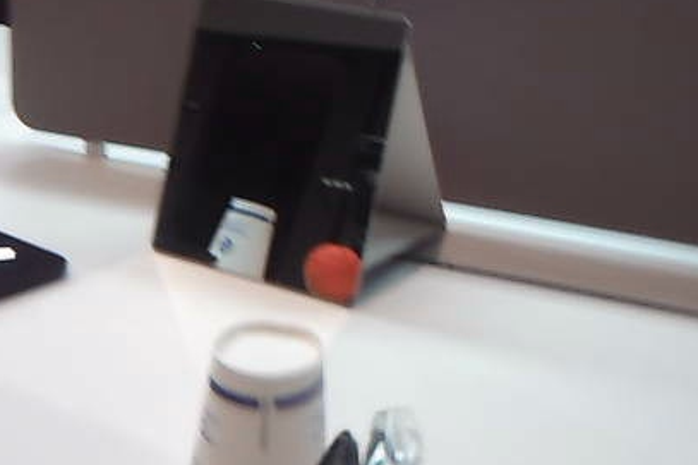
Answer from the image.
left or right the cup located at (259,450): left
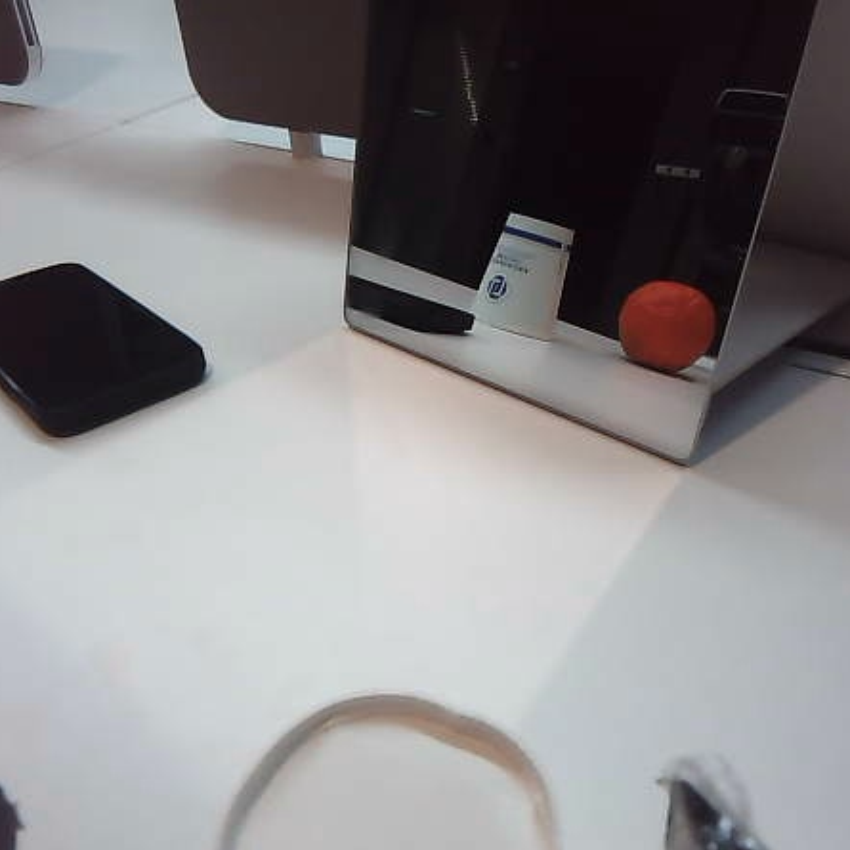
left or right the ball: right
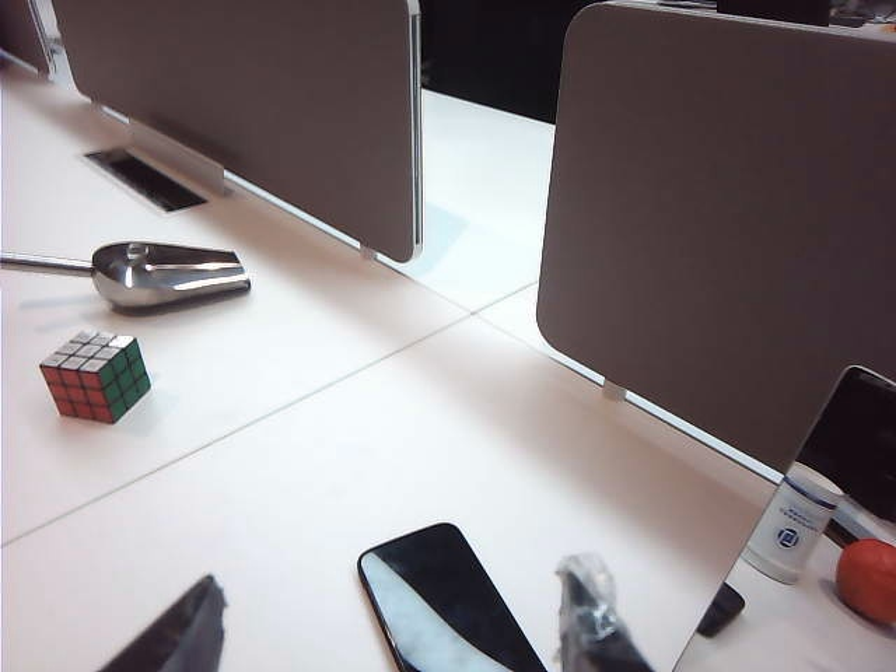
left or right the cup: right
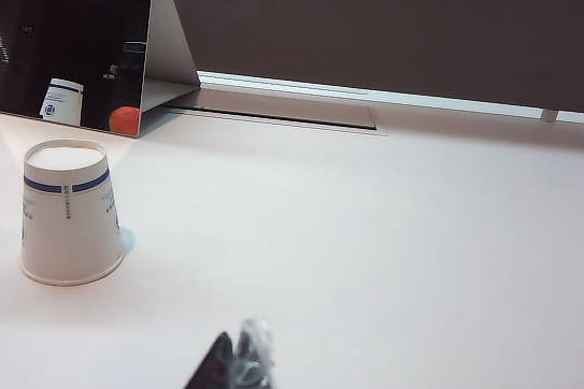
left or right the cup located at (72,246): left
